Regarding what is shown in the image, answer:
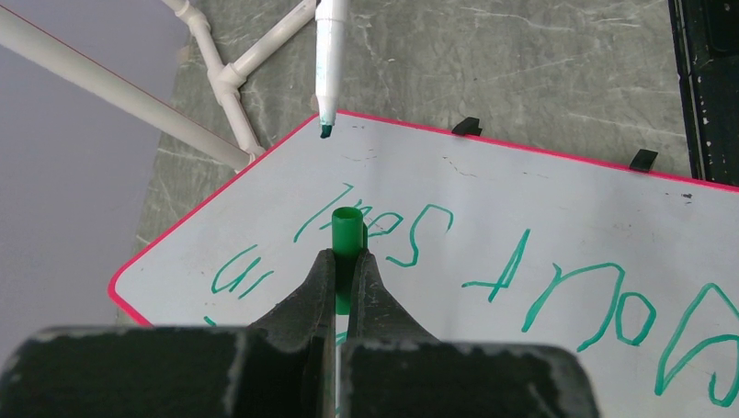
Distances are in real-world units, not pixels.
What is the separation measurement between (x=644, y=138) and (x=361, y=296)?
34.9 centimetres

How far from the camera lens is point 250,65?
58.7 centimetres

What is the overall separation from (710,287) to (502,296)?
11.6 cm

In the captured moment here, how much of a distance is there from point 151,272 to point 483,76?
375mm

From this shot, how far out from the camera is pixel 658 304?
224 millimetres

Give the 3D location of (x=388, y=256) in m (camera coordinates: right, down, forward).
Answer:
(0.014, 0.035, 0.289)

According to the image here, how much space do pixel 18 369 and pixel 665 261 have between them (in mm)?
301

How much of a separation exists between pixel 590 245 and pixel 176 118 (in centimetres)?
37.7

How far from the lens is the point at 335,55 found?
11.3 cm

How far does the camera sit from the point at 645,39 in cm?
36.4

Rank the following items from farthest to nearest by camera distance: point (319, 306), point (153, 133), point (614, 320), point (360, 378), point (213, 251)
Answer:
point (153, 133) → point (213, 251) → point (614, 320) → point (319, 306) → point (360, 378)

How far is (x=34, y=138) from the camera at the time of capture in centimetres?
51.7

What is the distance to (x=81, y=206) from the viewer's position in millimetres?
561

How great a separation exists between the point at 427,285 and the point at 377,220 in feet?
0.252

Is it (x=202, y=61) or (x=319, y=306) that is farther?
(x=202, y=61)

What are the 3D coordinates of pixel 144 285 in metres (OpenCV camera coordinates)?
(-0.182, 0.062, 0.318)

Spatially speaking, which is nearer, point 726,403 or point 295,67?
point 726,403

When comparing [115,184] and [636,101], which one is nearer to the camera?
[636,101]

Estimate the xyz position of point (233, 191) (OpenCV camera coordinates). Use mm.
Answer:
(-133, -17, 390)

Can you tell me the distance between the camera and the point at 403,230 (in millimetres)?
306

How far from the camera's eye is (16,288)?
19.26 inches

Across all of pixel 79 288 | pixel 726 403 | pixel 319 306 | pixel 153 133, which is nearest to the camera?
pixel 319 306

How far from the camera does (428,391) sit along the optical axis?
3.1cm
